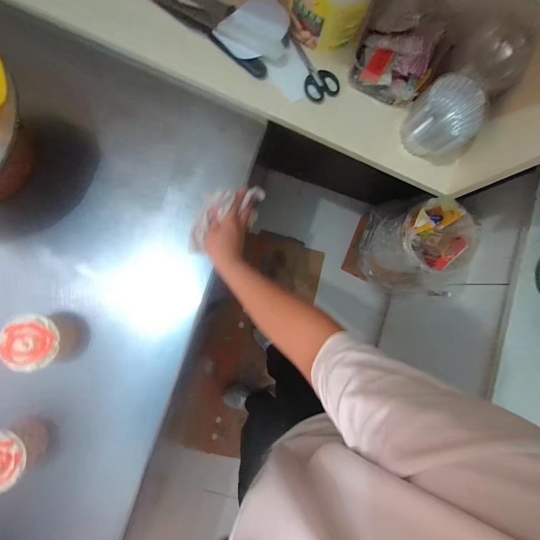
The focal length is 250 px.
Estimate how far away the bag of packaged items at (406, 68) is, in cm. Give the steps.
Edges: (356, 51), (447, 51)
Real size: about 17.1 cm
Size in the image = 447 - 356 = 91 px
Depth = focal length * real size / size in the image = 250 * 17.1 / 91 = 47.0 cm
